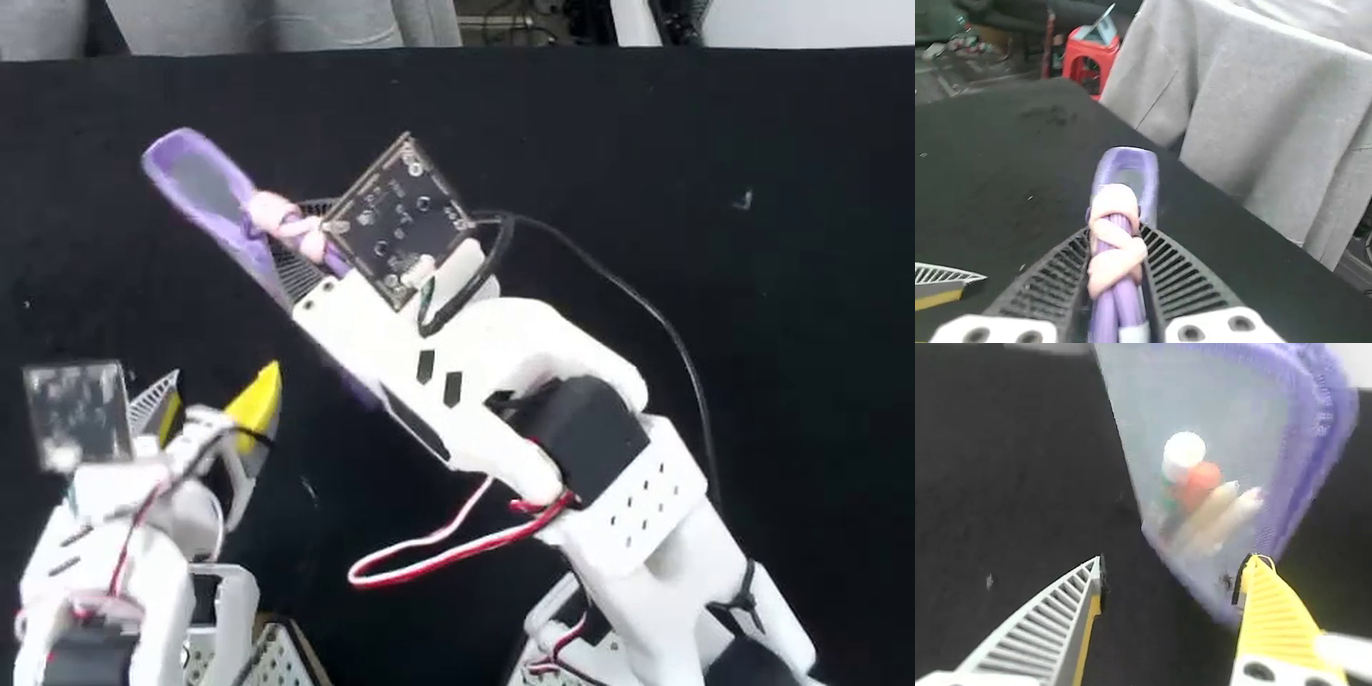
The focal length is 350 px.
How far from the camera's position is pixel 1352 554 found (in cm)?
34.8

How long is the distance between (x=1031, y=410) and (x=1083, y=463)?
0.362 ft

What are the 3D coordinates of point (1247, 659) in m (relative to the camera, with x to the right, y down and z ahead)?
(0.023, 0.031, 0.078)

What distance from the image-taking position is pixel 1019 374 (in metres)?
0.47

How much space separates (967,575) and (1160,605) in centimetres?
16.1

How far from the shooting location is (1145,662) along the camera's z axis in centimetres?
26.7

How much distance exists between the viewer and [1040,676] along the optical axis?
0.08m

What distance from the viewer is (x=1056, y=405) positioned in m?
0.44

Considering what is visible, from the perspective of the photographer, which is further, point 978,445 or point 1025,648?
point 978,445

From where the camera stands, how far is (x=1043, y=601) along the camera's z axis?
10.5 cm

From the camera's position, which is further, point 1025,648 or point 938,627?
point 938,627

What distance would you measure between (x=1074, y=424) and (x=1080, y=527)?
0.15 meters

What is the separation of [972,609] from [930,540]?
0.08 meters

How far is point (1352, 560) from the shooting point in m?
0.34

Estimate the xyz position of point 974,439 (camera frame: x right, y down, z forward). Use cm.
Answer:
(-18.7, -8.3, 39.0)

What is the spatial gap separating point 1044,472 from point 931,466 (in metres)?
0.11

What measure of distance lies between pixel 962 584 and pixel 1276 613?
26.4 centimetres

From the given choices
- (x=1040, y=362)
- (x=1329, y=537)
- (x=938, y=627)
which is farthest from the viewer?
(x=1040, y=362)

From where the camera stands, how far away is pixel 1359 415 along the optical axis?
1.641ft

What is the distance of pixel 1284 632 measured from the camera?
9.0cm

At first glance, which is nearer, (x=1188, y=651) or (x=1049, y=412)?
(x=1188, y=651)

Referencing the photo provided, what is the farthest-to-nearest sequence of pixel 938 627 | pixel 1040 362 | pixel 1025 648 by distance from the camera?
pixel 1040 362
pixel 938 627
pixel 1025 648

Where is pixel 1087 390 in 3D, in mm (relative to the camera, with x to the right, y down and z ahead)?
(-75, -166, 467)
